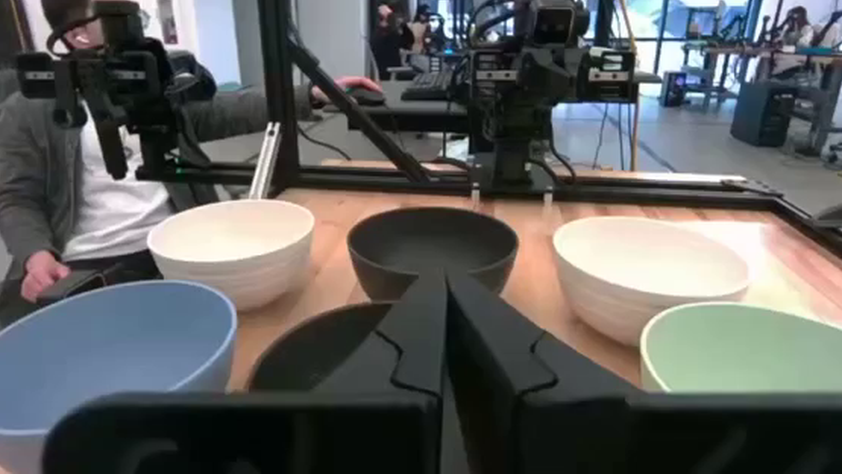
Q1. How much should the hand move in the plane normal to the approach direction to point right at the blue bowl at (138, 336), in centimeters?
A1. 20.1 centimeters left / 15.7 centimeters down

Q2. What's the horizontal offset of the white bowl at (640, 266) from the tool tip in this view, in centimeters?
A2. 21.8 centimeters right

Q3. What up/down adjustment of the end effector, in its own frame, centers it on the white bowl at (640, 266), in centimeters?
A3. 16.4 centimeters down

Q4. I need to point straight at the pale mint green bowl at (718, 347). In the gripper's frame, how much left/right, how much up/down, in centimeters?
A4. 19.5 centimeters right / 14.2 centimeters down

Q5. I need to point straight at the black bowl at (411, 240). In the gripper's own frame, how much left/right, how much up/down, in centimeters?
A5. 0.1 centimeters left / 14.7 centimeters down

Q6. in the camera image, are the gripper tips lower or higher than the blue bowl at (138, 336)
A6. higher

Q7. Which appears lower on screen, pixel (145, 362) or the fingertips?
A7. pixel (145, 362)

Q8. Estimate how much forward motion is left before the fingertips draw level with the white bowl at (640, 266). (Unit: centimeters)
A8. 32.4 centimeters

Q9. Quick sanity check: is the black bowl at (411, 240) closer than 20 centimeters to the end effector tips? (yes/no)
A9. no

